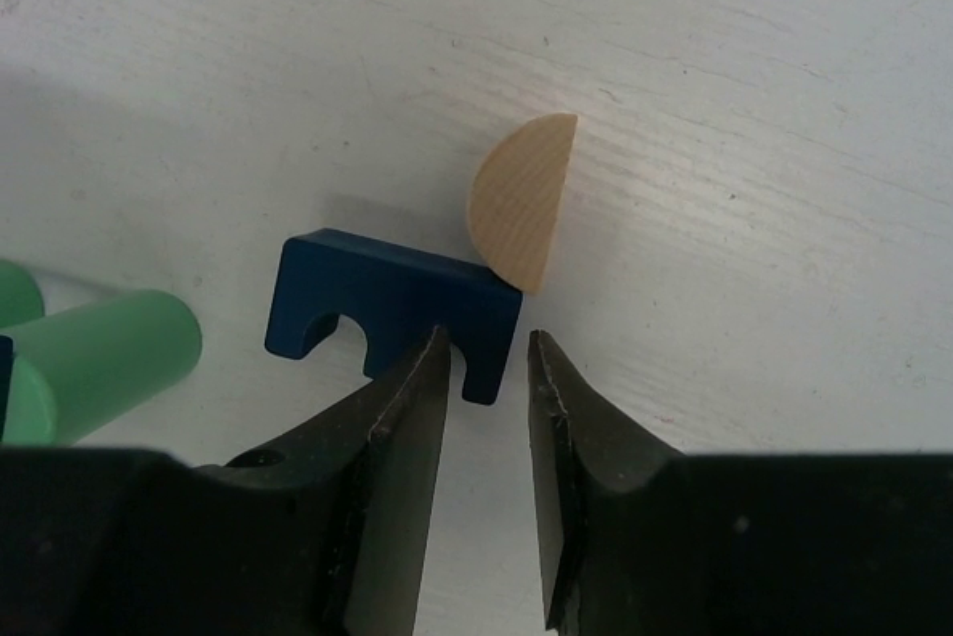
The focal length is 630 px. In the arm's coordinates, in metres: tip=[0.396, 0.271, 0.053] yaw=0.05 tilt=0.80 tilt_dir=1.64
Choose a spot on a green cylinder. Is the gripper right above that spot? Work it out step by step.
Green cylinder: pixel (90, 360)
Going straight down, the gripper lands at: (487, 346)
Error right in the image: about -0.087 m
Error up in the image: about -0.003 m
Image right, in the arm's axes = (cos(yaw), sin(yaw)) = (cos(0.05), sin(0.05)) = (0.999, 0.050)
Image up, in the arm's axes = (-sin(yaw), cos(yaw)) = (-0.050, 0.999)
Move = error right * image right + error up * image up = -0.087 * (0.999, 0.050) + (-0.003) * (-0.050, 0.999) = (-0.087, -0.007) m
New position = tip + move = (0.396, 0.271) + (-0.087, -0.007) = (0.309, 0.264) m
Length of the move = sqrt((-0.087)^2 + (-0.007)^2) = 0.087 m
Lined up (within 0.02 m)? 0.087 >= 0.02, so no
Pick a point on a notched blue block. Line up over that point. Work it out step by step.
Notched blue block: pixel (397, 291)
Going straight down, the gripper lands at: (487, 346)
Error right in the image: about -0.021 m
Error up in the image: about 0.012 m
Image right, in the arm's axes = (cos(yaw), sin(yaw)) = (cos(0.05), sin(0.05)) = (0.999, 0.050)
Image up, in the arm's axes = (-sin(yaw), cos(yaw)) = (-0.050, 0.999)
Move = error right * image right + error up * image up = -0.021 * (0.999, 0.050) + 0.012 * (-0.050, 0.999) = (-0.022, 0.011) m
New position = tip + move = (0.396, 0.271) + (-0.022, 0.011) = (0.374, 0.282) m
Length of the move = sqrt((-0.022)^2 + 0.011^2) = 0.025 m
Already lined up (within 0.02 m)? 0.025 >= 0.02, so no
